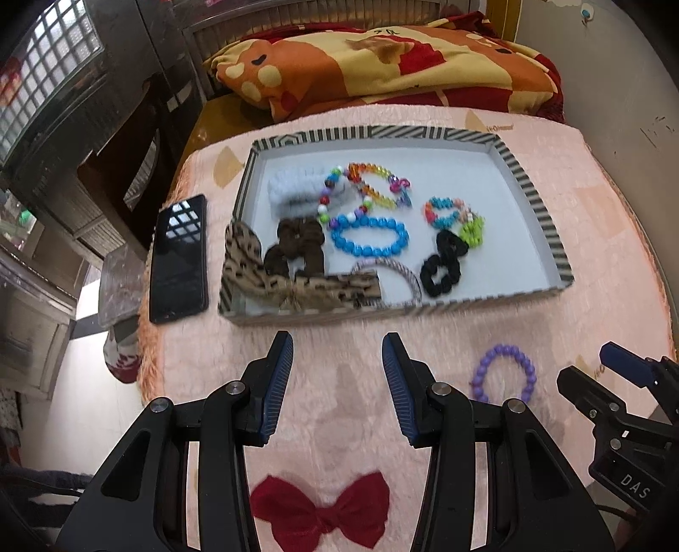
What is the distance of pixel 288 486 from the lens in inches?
5.73

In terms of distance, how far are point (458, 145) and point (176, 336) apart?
1.337 feet

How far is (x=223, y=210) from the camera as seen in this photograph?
284 millimetres

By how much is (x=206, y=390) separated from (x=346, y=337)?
0.136 meters

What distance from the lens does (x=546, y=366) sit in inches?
7.07

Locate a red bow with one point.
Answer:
(320, 513)

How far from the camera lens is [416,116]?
0.310 meters

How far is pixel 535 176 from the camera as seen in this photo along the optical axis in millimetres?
283

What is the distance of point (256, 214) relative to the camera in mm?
270

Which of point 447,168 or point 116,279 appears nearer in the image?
point 447,168

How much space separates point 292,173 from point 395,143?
0.480 feet

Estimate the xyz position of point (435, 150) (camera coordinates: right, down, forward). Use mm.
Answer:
(132, -169, 300)

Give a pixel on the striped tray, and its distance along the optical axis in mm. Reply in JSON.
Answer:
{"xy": [538, 199], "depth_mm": 220}

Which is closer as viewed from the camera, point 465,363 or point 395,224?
point 465,363

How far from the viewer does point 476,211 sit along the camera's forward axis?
0.835ft

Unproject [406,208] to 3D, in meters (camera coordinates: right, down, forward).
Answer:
(0.074, -0.073, 0.261)

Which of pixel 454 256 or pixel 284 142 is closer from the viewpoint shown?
pixel 454 256

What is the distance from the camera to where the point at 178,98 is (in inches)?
18.38

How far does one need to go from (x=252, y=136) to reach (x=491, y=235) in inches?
12.99
